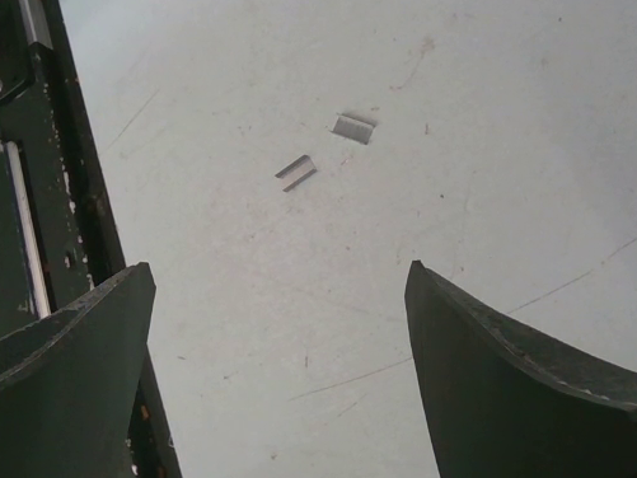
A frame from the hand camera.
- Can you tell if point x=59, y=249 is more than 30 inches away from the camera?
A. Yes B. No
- B. No
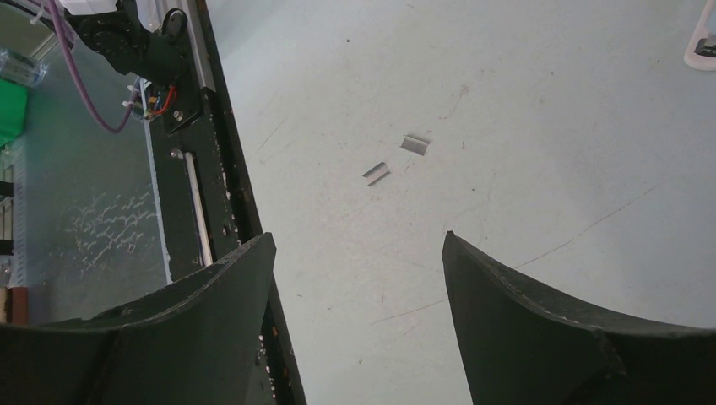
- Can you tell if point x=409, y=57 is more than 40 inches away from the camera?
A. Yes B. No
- B. No
